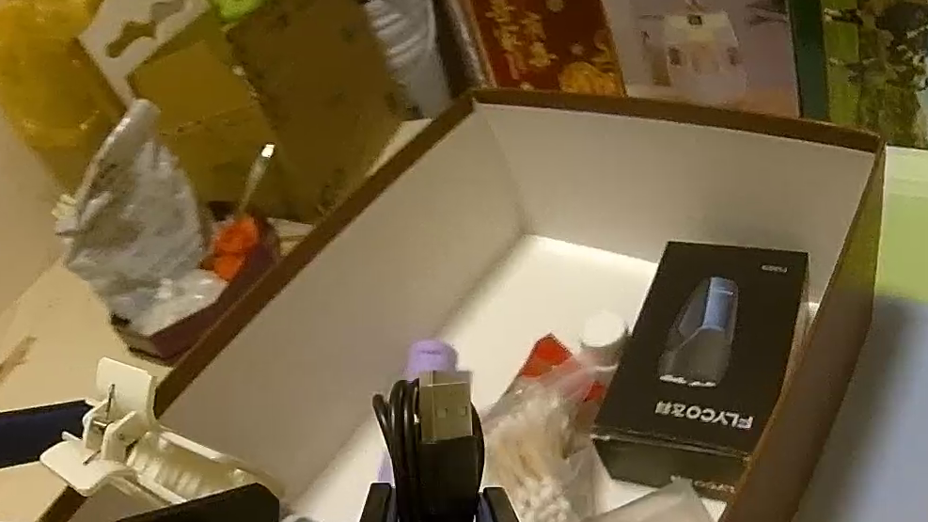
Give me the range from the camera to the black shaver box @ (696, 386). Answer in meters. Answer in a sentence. The range from the camera to the black shaver box @ (696, 386) is 0.291 m.
